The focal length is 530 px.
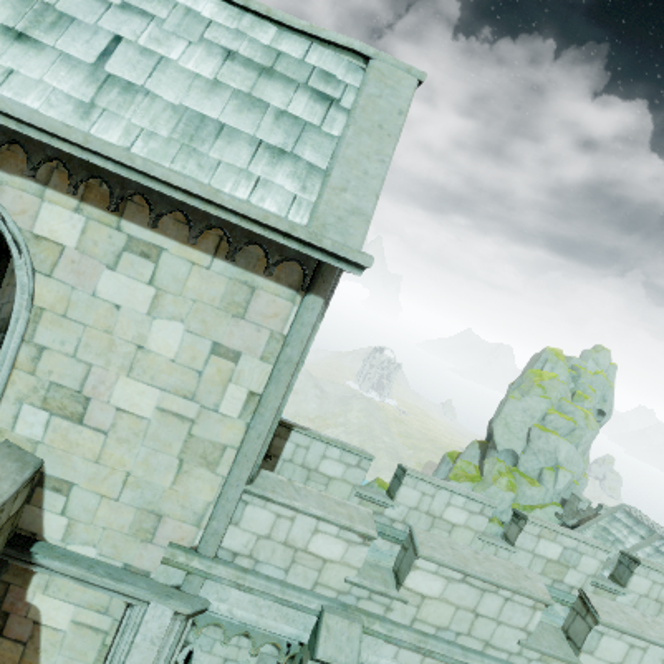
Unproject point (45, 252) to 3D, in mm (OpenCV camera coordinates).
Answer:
(-3902, -1087, 6885)

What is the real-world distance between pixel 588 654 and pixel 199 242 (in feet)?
29.5

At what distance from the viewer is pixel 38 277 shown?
6.94 m

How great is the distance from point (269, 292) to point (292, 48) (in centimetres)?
348

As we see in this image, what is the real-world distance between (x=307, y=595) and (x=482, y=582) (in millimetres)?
2762

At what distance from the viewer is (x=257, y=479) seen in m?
8.04

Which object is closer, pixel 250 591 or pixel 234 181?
pixel 234 181

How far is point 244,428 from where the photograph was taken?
764 cm

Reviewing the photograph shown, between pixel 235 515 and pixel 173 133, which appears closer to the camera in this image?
pixel 173 133

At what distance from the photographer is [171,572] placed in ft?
25.7

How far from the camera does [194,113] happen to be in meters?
6.71

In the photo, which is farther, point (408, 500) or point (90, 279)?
point (408, 500)

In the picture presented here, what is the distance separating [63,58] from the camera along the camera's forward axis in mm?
6375

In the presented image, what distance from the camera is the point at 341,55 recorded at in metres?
7.74

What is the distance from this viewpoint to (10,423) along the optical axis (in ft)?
23.5

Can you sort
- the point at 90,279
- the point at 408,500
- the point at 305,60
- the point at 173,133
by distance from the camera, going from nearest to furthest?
1. the point at 173,133
2. the point at 90,279
3. the point at 305,60
4. the point at 408,500

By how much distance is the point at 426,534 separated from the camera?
28.8ft

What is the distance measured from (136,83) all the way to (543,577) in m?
12.9

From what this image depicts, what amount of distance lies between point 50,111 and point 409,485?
9.73m

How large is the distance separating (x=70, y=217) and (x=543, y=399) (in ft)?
159

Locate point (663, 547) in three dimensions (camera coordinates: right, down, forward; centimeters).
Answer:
(2048, 1341, 3498)

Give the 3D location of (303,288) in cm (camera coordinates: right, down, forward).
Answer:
(-42, -60, 734)

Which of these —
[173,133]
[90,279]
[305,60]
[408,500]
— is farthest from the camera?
[408,500]
